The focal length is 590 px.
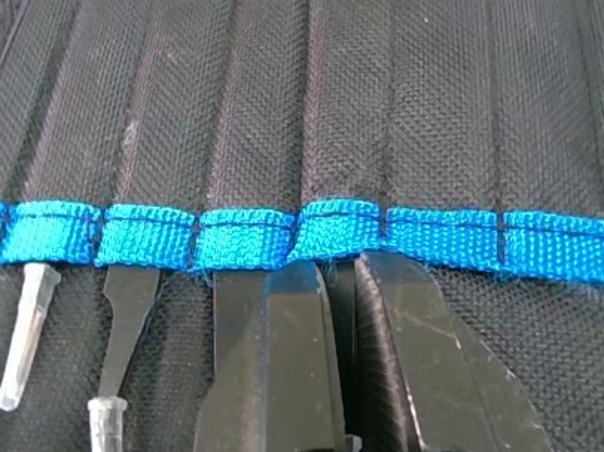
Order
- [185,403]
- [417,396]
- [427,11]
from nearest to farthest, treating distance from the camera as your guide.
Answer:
1. [417,396]
2. [185,403]
3. [427,11]

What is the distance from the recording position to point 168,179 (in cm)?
11.1

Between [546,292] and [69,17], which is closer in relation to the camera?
[546,292]

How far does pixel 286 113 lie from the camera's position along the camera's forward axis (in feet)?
0.379

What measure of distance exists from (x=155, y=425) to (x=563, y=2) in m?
0.117

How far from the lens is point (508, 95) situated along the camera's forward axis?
113 mm

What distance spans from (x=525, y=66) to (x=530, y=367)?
59 mm

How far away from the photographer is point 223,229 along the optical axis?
104 millimetres

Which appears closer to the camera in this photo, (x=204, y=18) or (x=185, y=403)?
(x=185, y=403)

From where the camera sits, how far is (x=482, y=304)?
9.8cm

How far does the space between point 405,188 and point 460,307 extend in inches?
0.90

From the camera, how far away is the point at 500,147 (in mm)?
108

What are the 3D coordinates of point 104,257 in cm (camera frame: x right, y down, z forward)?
(-3.5, 0.6, 10.4)

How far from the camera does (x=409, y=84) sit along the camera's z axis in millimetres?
114

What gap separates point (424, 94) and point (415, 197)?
0.073 ft

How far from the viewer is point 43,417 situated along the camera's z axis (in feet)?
0.300

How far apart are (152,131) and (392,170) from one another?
1.89 inches

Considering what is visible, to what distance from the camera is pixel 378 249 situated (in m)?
0.099

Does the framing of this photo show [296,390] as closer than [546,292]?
Yes

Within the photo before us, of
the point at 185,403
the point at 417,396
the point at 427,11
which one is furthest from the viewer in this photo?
the point at 427,11

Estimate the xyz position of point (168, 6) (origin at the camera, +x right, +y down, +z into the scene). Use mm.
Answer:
(-30, -50, 130)

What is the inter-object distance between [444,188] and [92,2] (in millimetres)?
90

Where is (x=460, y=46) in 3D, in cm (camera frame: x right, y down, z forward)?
(3.2, -3.6, 11.8)
